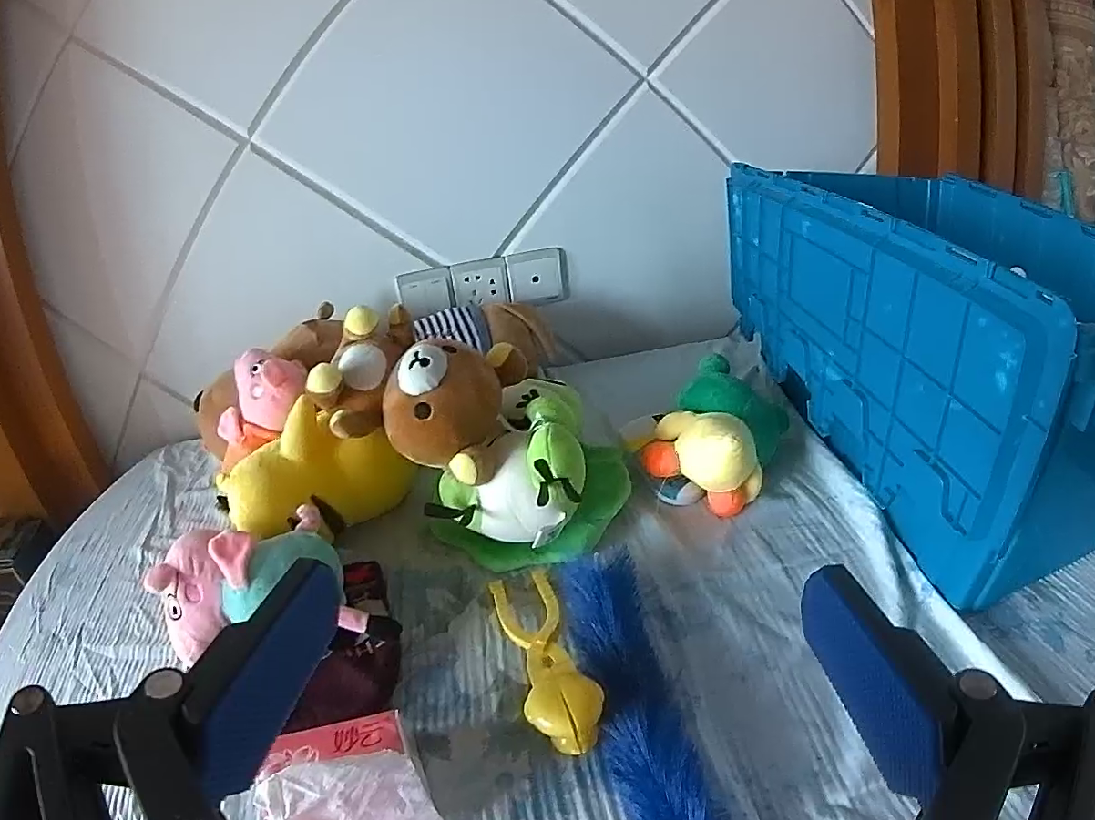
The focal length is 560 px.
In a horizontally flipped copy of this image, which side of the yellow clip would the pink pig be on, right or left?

Right

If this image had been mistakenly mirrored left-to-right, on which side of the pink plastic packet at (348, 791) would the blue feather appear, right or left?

Left

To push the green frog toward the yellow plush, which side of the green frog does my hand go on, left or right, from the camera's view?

Right

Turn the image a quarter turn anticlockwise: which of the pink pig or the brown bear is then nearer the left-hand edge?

The brown bear

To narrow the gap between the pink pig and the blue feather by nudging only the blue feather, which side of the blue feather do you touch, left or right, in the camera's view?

Right

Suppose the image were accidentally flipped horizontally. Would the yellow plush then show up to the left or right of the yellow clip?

Right

